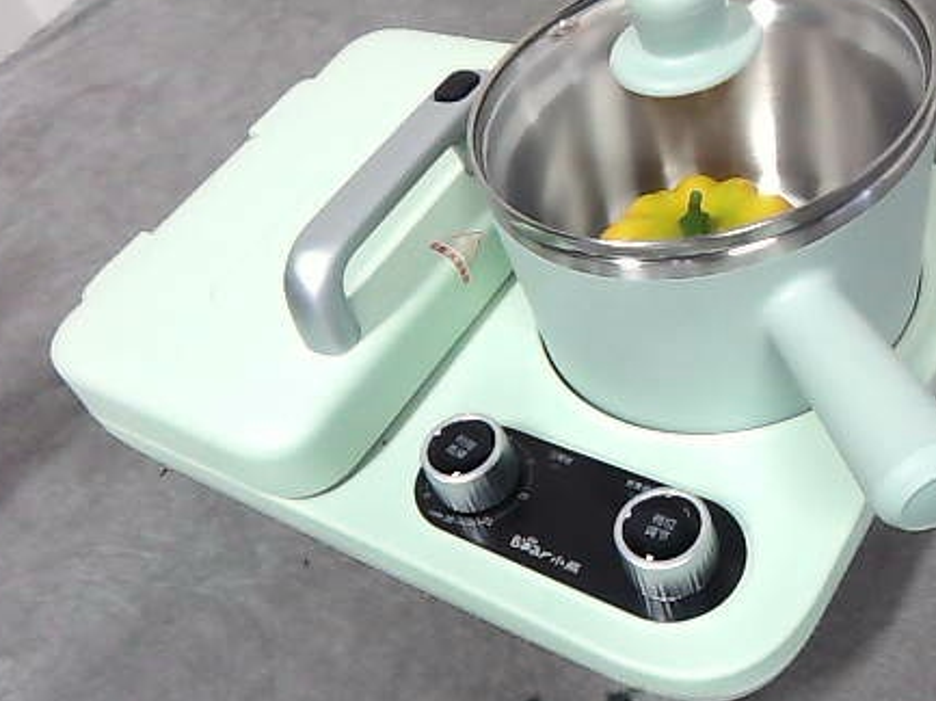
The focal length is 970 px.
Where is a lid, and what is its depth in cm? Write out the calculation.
Position in the image: (826, 115)
Endpoints: (469, 132), (934, 125)
Apparent size = √((934 − 469)² + (132 − 125)²) = 465 px
True size ≈ 15.3 cm
Distance = focal length × true size ÷ apparent size = 970 × 15.3 ÷ 465 = 31.9 cm
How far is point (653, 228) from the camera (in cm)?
35.4
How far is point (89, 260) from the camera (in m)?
0.62
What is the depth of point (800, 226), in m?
0.29
